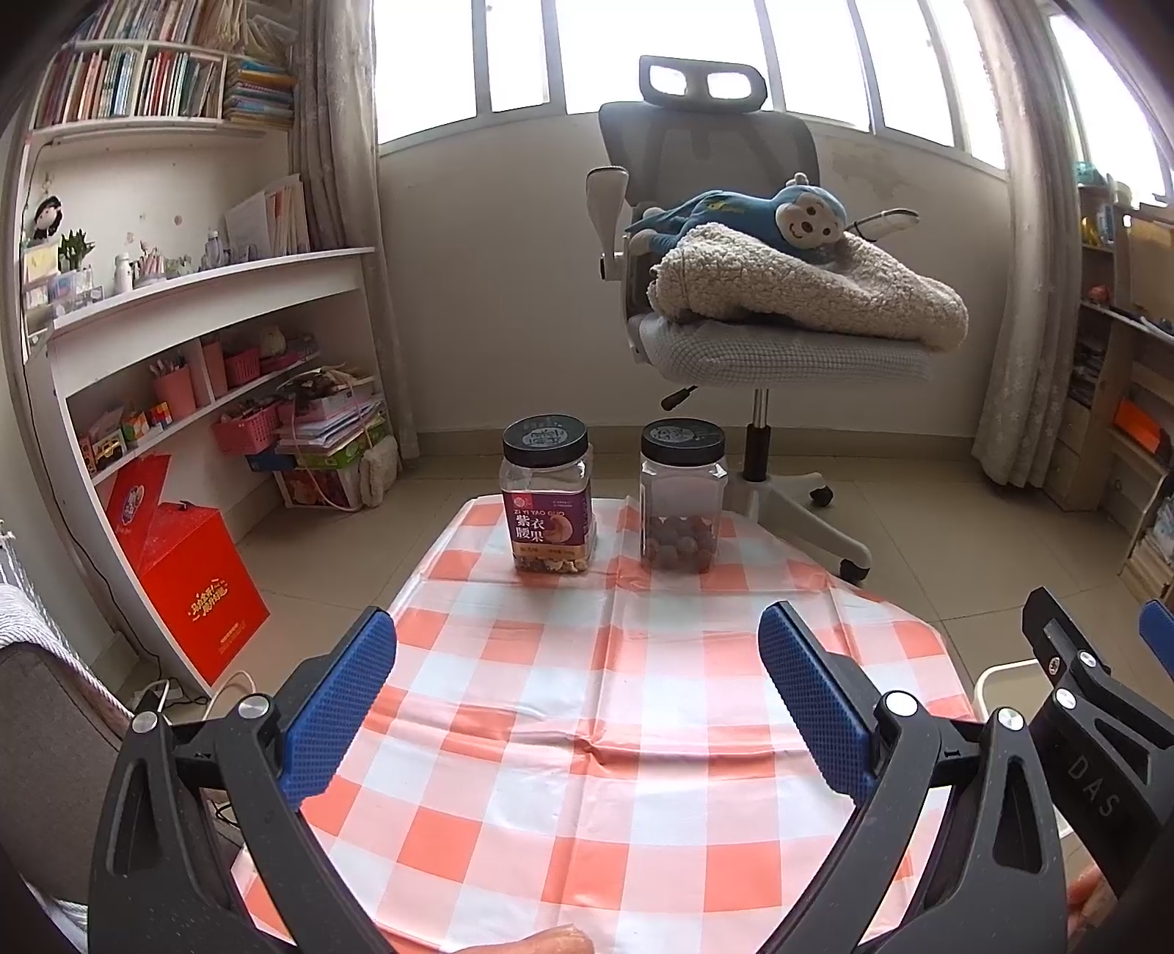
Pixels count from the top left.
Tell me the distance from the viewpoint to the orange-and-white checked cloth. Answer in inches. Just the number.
12.8
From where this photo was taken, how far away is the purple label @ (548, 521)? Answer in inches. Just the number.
19.6
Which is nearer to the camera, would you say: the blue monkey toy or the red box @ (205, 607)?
blue monkey toy
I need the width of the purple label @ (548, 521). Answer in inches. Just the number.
3.7
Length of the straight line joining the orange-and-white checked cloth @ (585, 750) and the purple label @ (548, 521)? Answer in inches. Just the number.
9.9
